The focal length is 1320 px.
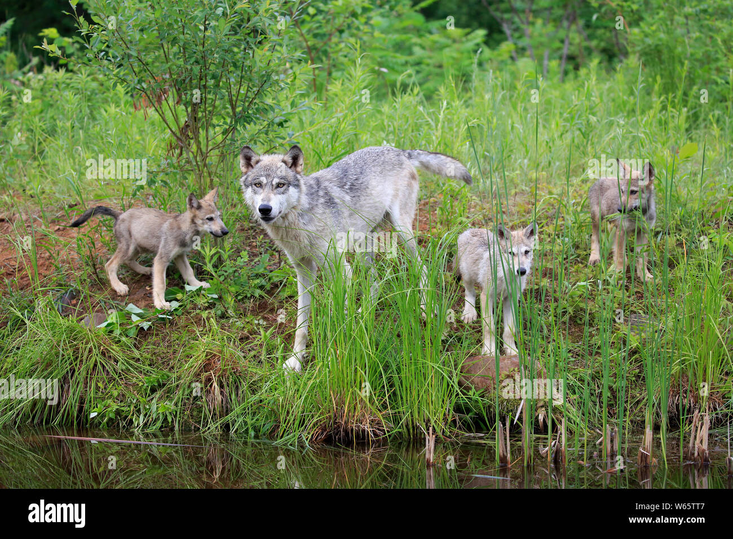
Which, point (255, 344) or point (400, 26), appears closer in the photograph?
point (255, 344)

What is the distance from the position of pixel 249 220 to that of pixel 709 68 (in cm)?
802

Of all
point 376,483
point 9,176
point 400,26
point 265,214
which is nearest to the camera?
point 376,483

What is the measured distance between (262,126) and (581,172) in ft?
14.9

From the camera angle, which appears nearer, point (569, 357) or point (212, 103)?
point (569, 357)

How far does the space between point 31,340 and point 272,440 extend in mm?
2339

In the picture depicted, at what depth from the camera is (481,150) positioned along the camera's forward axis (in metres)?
16.3

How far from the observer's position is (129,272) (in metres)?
12.9

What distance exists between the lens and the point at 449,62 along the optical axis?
23.2 m

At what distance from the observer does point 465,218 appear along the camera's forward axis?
12094mm

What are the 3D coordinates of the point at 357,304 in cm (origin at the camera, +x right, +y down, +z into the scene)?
(-7, 27, 1020)

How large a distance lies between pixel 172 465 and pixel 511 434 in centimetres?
246

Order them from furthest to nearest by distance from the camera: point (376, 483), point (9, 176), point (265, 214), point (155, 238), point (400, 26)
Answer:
point (400, 26)
point (9, 176)
point (155, 238)
point (265, 214)
point (376, 483)

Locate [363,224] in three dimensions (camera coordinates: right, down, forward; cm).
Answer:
(-3, -41, 1191)

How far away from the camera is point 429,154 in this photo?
41.7 feet

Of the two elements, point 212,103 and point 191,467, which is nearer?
point 191,467

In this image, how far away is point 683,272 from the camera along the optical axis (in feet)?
32.7

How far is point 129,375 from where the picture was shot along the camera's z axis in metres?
10.6

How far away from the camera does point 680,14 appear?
1900cm

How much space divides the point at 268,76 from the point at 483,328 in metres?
3.36

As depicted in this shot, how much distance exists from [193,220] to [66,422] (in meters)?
2.36

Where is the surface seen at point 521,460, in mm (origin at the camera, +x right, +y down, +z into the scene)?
(999, 1232, 8516)

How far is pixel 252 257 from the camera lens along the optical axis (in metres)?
13.1
